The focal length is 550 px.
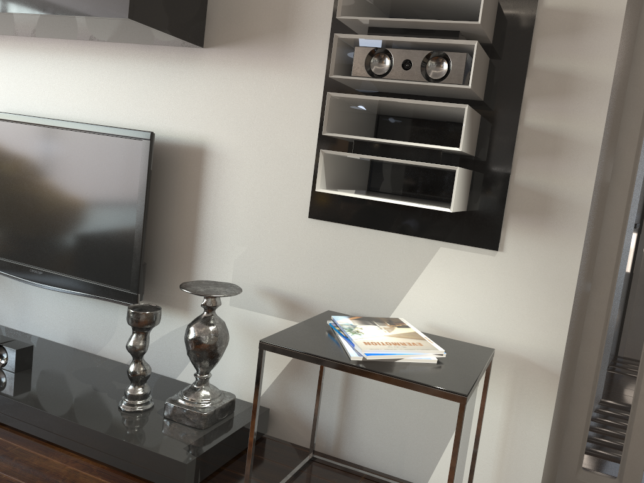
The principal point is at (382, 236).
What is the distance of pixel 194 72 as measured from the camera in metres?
2.18

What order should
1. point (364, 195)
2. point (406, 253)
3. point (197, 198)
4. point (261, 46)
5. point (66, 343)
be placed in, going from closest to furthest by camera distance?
point (364, 195), point (406, 253), point (261, 46), point (197, 198), point (66, 343)

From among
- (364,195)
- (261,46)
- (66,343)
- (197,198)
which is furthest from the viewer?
(66,343)

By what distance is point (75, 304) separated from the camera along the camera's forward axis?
247 centimetres

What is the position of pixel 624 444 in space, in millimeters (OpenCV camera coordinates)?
(874, 757, 2005)

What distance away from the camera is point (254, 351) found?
85.3 inches

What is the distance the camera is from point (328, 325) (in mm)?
1794

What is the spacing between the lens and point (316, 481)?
74.8 inches

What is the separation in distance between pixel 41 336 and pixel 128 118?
1112 mm

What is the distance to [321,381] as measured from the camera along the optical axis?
6.54 feet

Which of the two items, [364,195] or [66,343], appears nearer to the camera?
[364,195]

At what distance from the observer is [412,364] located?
1.53 m

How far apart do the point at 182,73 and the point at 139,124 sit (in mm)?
294

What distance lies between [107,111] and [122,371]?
3.59 feet

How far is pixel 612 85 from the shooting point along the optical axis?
1674 millimetres

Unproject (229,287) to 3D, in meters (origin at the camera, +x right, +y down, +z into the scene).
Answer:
(-0.56, 0.19, 2.01)

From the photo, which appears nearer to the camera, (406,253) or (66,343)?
(406,253)

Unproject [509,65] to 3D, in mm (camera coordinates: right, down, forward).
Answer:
(404, -541, 1758)

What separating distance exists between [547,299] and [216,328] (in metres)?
1.14

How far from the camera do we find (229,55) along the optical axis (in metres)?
2.12

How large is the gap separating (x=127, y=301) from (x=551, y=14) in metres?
1.86

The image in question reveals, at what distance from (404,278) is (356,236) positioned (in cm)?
23

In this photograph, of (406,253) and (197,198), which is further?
(197,198)
